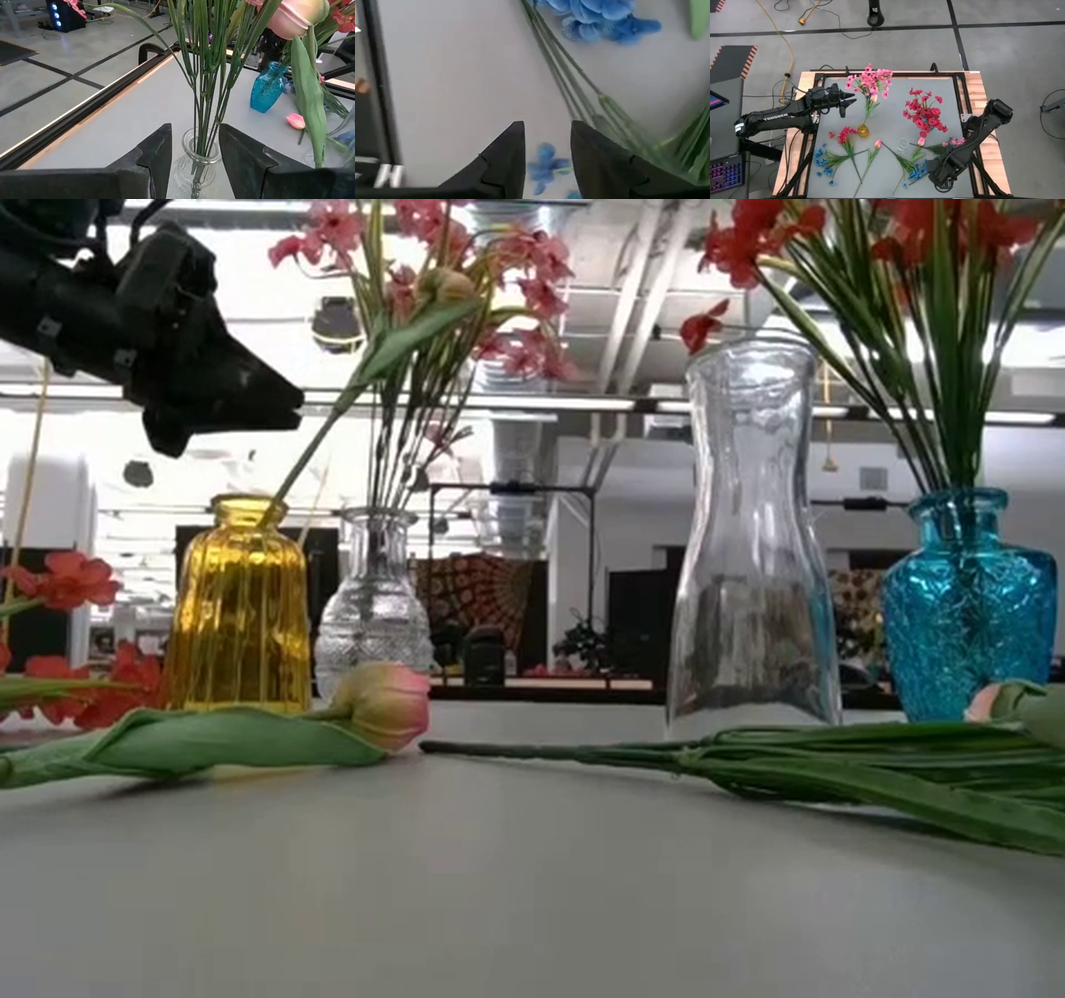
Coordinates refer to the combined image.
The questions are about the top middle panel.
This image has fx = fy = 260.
What's the camera depth reading for point (421,95)? Its depth is about 192mm.
Is point (398,194) less than 10mm away from where the picture was taken? Yes or no? No
Checking: how far is point (441,62) from my camera right now? The camera is 181mm from point (441,62).
Is the loose blue-blossomed sprigs @ (585,2) nearer than 300mm to the camera or not? Yes or no? Yes
